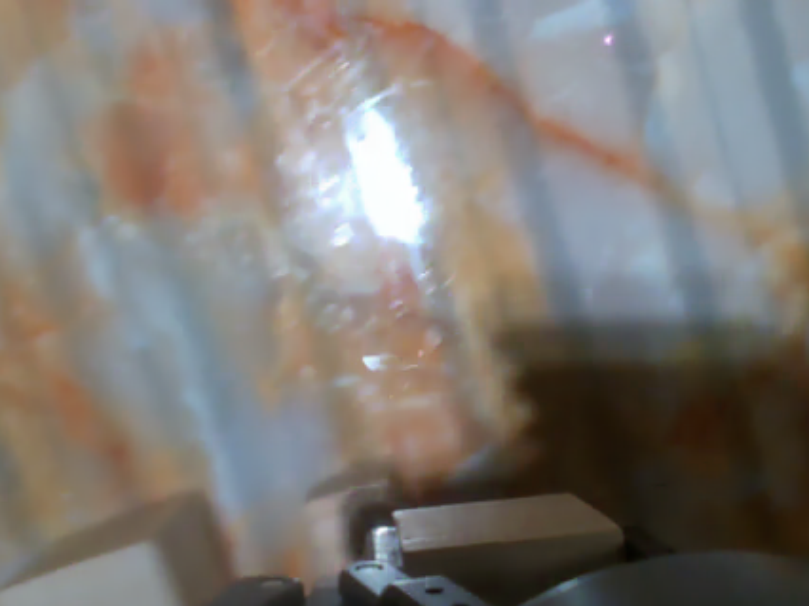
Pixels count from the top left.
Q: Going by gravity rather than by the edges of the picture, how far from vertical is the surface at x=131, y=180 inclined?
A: 90 degrees.
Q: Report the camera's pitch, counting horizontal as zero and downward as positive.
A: 86 degrees.
